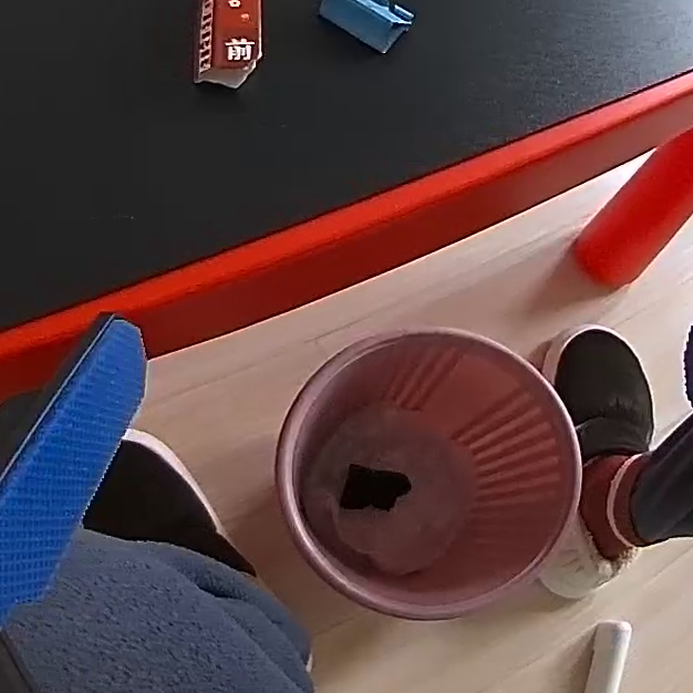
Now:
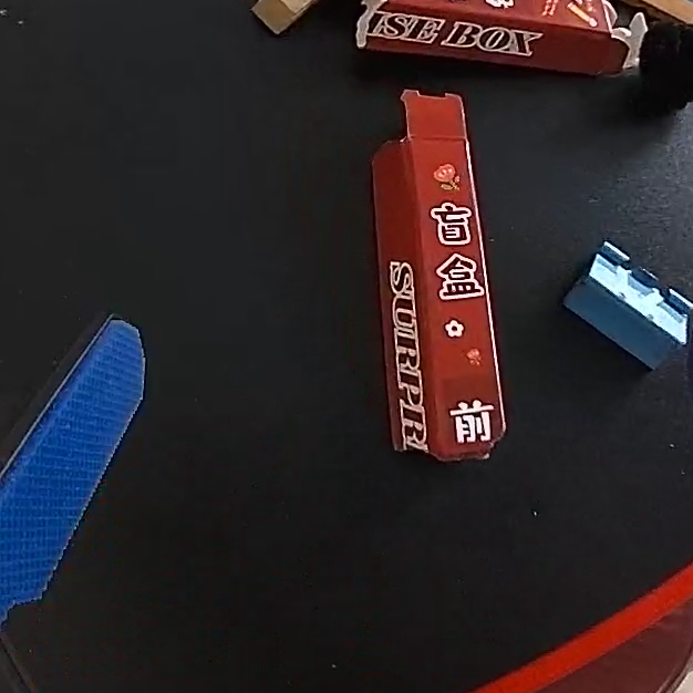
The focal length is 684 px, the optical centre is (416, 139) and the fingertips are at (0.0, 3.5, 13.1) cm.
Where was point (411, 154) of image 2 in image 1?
out of view
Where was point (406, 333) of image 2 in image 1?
[207, 12]
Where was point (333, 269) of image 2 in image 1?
[173, 6]
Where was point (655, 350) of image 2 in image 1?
[381, 36]
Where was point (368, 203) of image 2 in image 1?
out of view
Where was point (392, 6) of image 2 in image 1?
out of view
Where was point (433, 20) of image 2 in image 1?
out of view
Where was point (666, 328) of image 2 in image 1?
[389, 19]
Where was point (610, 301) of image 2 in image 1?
[346, 3]
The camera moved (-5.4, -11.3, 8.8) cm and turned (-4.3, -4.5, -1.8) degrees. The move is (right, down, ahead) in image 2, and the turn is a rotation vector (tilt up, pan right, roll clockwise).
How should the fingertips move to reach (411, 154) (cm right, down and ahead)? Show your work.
Same point in image 1: out of view, so can't triangulate
Depth by eye: about 17.3 cm
Right of the camera = (x - centre x) * depth / focal length = (411 - 416) * 17.3 / 684 = -0.1 cm
Down from the camera = (y - centre y) * depth / focal length = (154 - 139) * 17.3 / 684 = 0.4 cm
From the fingertips = (right, down, depth) - fingertips = (-0.1, 0.4, 17.3) - (0.0, 3.5, 13.1) = (-0.1, -3.1, 4.2) cm
Is that point where the fingertips would close? no
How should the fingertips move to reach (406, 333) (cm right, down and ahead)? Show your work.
Same point in image 1: (207, 12)
Lens distortion: small
Without the rotation = (207, 12) rotated by (4.3, 4.5, 1.8) degrees = (266, -44)
Disparity in y = -44 - 333 = -377 px
Pixels from centre = -44 - 139 = -183 px
Depth = (focal length * move down - pixels from centre * move ahead) / disparity = (684 * (-11.3) - (-183) * 8.8) / (-377) = (-7729.2 - (-1610.4)) / (-377) = -6118.8 / (-377) = 16.2 cm
Right of the camera = (x - centre x) * depth / focal length = (406 - 416) * 16.2 / 684 = -0.2 cm
Down from the camera = (y - centre y) * depth / focal length = (333 - 139) * 16.2 / 684 = 4.6 cm
From the fingertips = (right, down, depth) - fingertips = (-0.2, 4.6, 16.2) - (0.0, 3.5, 13.1) = (-0.2, 1.1, 3.1) cm
Is that point where the fingertips would close? no
